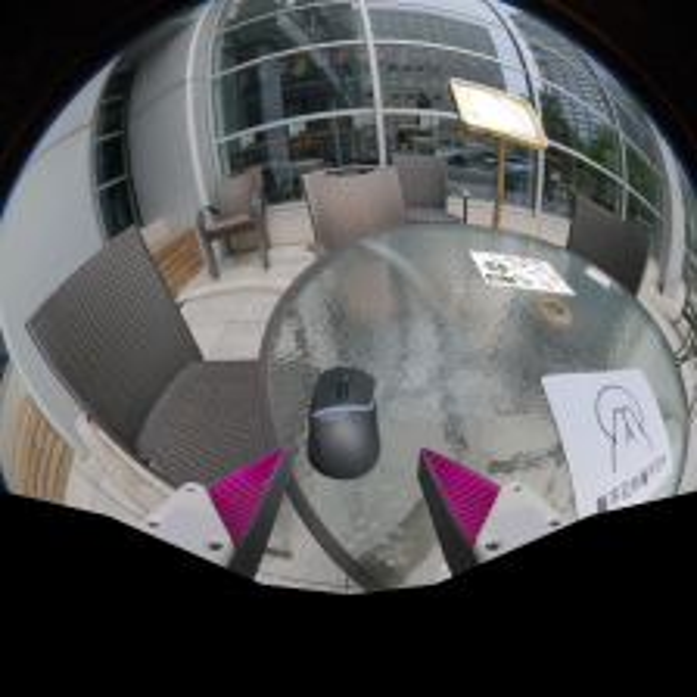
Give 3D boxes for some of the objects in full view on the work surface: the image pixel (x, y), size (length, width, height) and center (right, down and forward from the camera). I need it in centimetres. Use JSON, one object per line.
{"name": "black computer mouse", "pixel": [343, 434], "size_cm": [10.0, 5.7, 4.1], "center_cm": [-0.3, 6.4, 23.7]}

